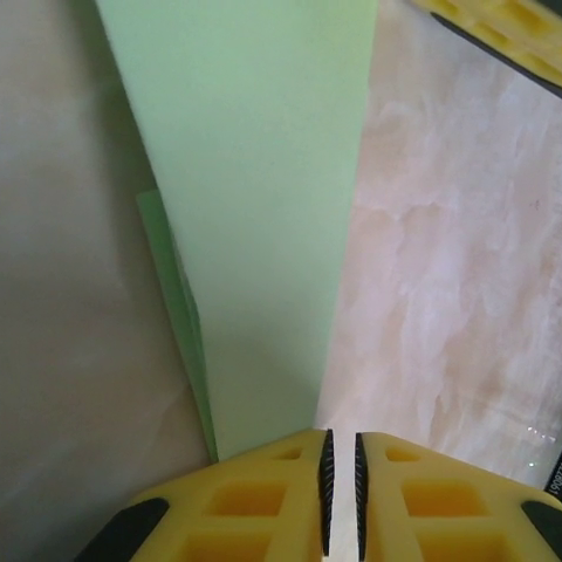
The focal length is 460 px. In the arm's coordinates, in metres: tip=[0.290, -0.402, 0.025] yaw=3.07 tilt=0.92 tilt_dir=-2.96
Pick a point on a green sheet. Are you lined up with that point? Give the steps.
Green sheet: at (247, 90)
Where the gripper would land, going straight down: (311, 437)
Gap right in the picture: about -0.019 m
Gap up in the picture: about 0.067 m
Picture right, in the arm's axes = (cos(yaw), sin(yaw)) = (cos(3.07), sin(3.07)) = (-0.997, 0.072)
Picture up, in the arm's axes = (-sin(yaw), cos(yaw)) = (-0.072, -0.997)
Move = gap right * picture right + gap up * picture up = -0.019 * (-0.997, 0.072) + 0.067 * (-0.072, -0.997) = (0.014, -0.068) m
New position = tip + move = (0.290, -0.402) + (0.014, -0.068) = (0.304, -0.470) m
Length of the move = sqrt(0.014^2 + (-0.068)^2) = 0.069 m
Lined up (within 0.02 m)? 0.069 >= 0.02, so no
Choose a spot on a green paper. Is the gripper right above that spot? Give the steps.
Green paper: at (177, 297)
Where the gripper would land, going straight down: (311, 437)
Gap right in the picture: about -0.029 m
Gap up in the picture: about 0.038 m
Picture right, in the arm's axes = (cos(yaw), sin(yaw)) = (cos(3.07), sin(3.07)) = (-0.997, 0.072)
Picture up, in the arm's axes = (-sin(yaw), cos(yaw)) = (-0.072, -0.997)
Move = gap right * picture right + gap up * picture up = -0.029 * (-0.997, 0.072) + 0.038 * (-0.072, -0.997) = (0.026, -0.040) m
New position = tip + move = (0.290, -0.402) + (0.026, -0.040) = (0.316, -0.442) m
Length of the move = sqrt(0.026^2 + (-0.040)^2) = 0.048 m
Lined up (within 0.02 m)? 0.048 >= 0.02, so no
